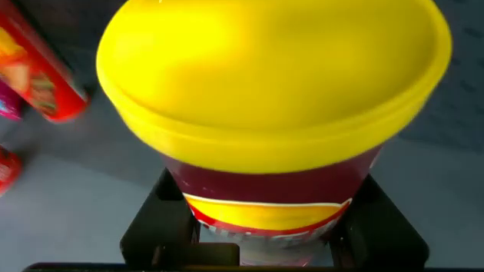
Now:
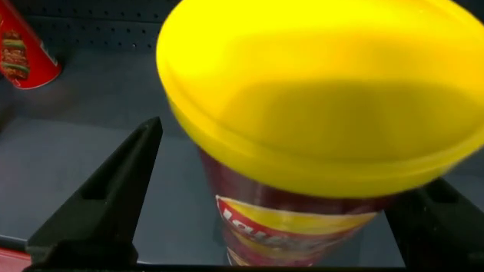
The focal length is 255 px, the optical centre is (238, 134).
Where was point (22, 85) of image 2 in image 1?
[51, 119]
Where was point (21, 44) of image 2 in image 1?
[50, 83]
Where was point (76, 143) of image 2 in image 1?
[90, 193]
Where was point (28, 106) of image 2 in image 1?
[53, 141]
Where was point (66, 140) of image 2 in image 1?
[81, 188]
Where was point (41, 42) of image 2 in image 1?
[68, 79]
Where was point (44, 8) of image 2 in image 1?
[77, 39]
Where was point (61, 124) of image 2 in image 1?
[79, 167]
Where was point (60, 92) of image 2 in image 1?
[84, 128]
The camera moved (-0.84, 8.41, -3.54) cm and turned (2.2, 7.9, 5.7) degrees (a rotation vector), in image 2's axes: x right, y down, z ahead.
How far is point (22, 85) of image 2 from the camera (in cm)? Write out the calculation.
Match in image 1: (51, 119)
Lens distortion: small
With the camera's turn undone = (51, 119) rotated by (-2.2, -7.9, -5.7) degrees = (-10, 150)
Parallax in y = 150 − 85 = 65 px
Pixels from centre = 150 − 134 = 16 px
Depth = (focal length × move down − pixels from centre × move ahead) ÷ parallax = (255 × 8.41 − 16 × (-3.54)) ÷ 65 = (2144.55 − (-56.64)) ÷ 65 = 2201.19 ÷ 65 = 33.9 cm
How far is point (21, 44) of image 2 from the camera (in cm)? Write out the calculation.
Match in image 1: (50, 83)
Lens distortion: small
With the camera's turn undone = (50, 83) rotated by (-2.2, -7.9, -5.7) degrees = (-14, 110)
Parallax in y = 110 − 44 = 66 px
Pixels from centre = 110 − 134 = -24 px
Depth = (focal length × move down − pixels from centre × move ahead) ÷ parallax = (255 × 8.41 − (-24) × (-3.54)) ÷ 66 = (2144.55 − 84.96) ÷ 66 = 2059.59 ÷ 66 = 31.2 cm
